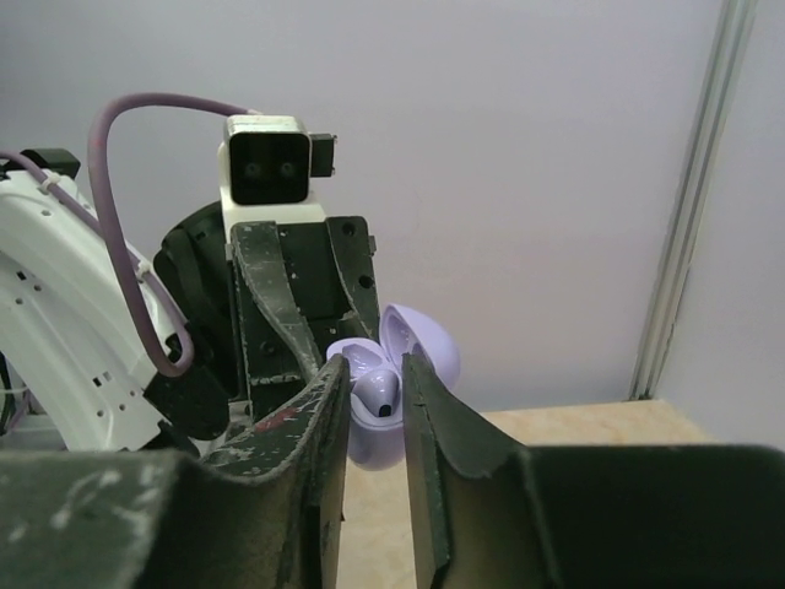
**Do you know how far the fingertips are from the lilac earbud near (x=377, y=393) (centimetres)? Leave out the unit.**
0.9

